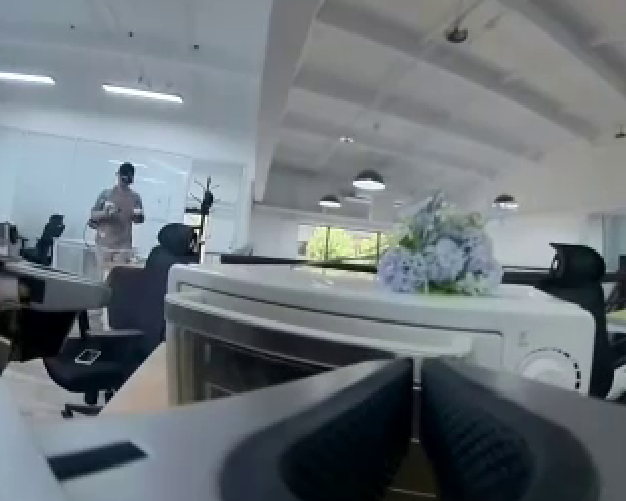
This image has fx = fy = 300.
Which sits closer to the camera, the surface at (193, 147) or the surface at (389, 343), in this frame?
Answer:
the surface at (389, 343)
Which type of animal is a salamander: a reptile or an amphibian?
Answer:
A salamander is an amphibian.
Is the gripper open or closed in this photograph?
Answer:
The gripper appears to be closed, or very nearly so.
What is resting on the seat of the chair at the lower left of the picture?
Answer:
A flat, rectangular object resembling a smartphone is resting on the seat.
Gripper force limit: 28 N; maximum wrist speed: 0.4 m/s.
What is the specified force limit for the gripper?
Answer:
The specified force limit for the gripper is 28 N.
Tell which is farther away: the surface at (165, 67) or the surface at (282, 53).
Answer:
the surface at (165, 67)
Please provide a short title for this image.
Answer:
Robot Gripper Before an Office Appliance
